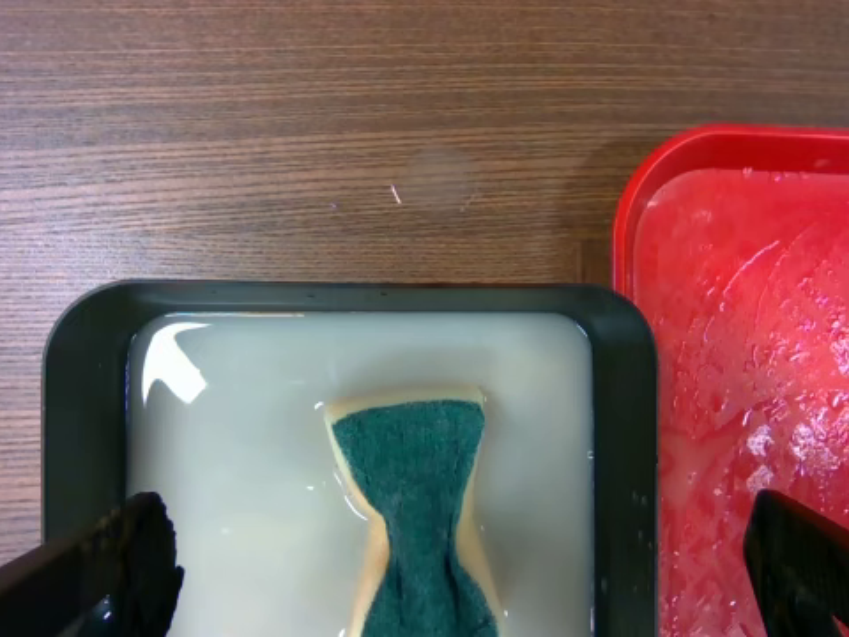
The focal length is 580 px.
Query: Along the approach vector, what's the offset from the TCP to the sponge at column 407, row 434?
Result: 7.9 centimetres.
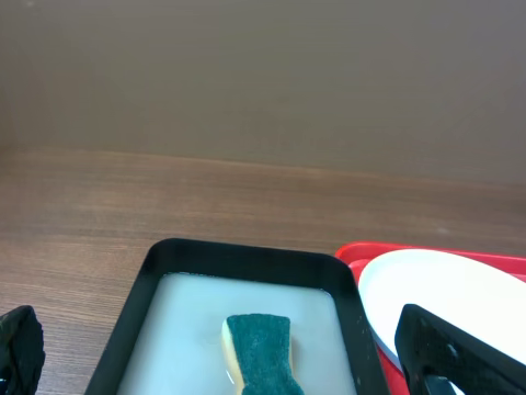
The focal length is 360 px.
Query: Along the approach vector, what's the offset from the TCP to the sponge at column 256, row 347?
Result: 11.1 centimetres.
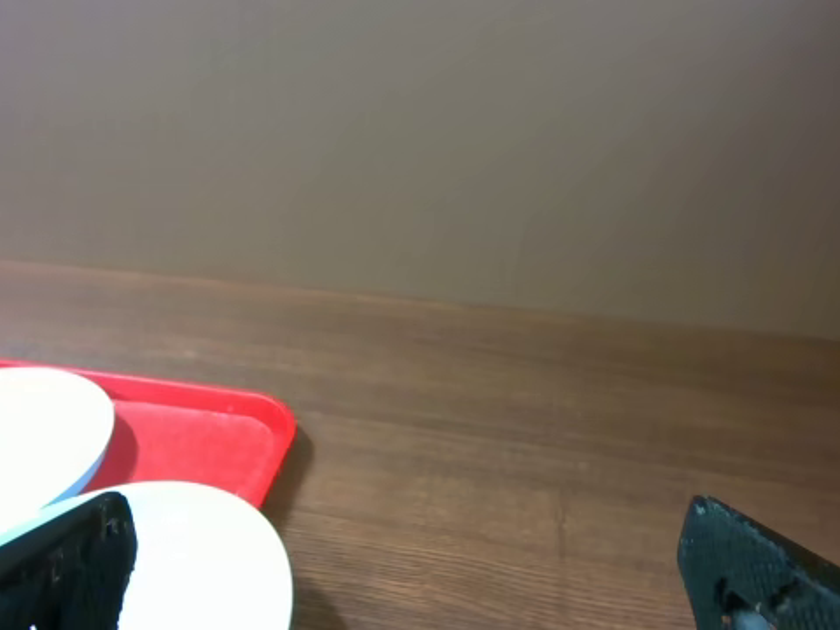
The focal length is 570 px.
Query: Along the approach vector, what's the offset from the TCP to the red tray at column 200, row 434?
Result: 25.2 centimetres.
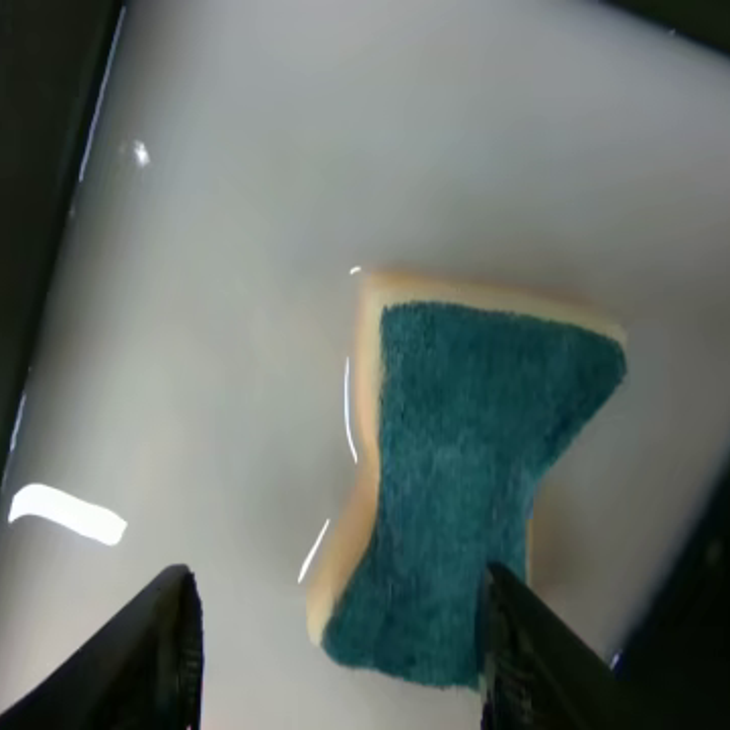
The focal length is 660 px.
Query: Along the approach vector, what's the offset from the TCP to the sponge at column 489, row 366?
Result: 4.5 centimetres.
